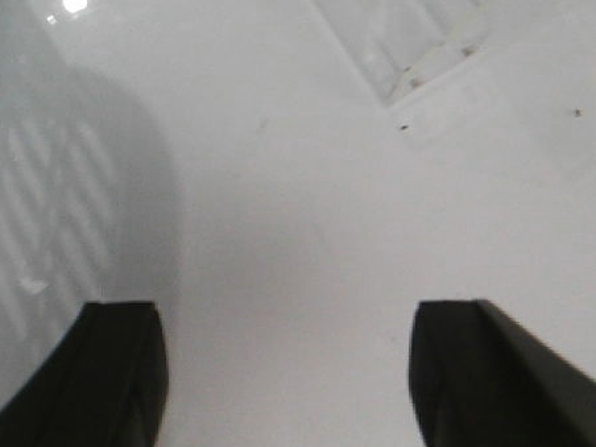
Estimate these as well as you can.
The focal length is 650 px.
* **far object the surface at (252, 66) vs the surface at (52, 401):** The surface at (252, 66).
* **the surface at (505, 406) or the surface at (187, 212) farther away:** The surface at (187, 212).
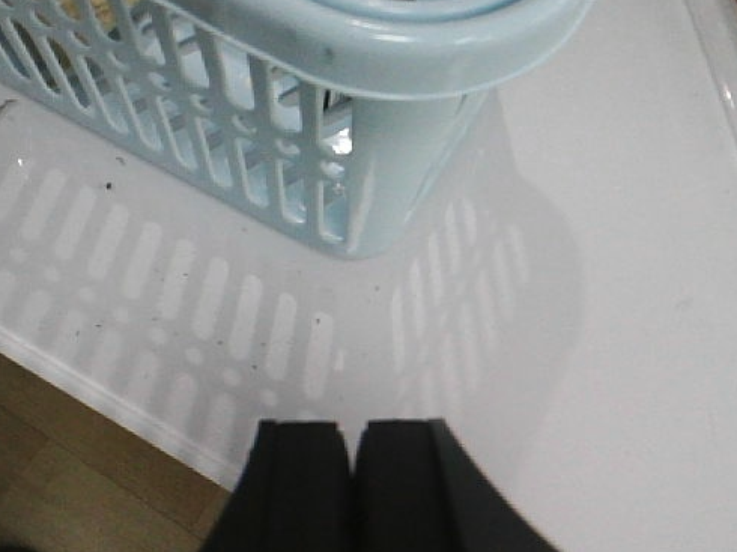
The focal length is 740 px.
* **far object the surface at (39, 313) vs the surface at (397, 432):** The surface at (39, 313).
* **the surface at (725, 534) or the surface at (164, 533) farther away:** The surface at (164, 533).
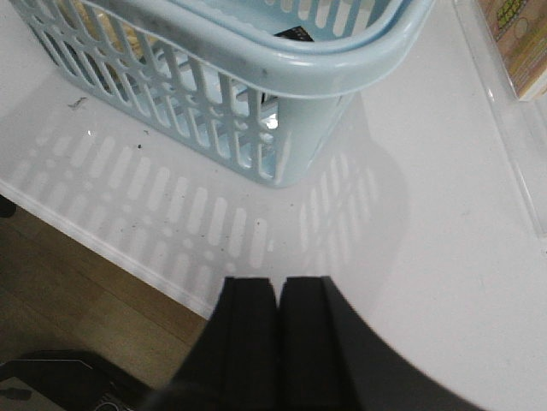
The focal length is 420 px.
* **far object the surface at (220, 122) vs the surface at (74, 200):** The surface at (74, 200).
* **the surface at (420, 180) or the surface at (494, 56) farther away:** The surface at (494, 56).
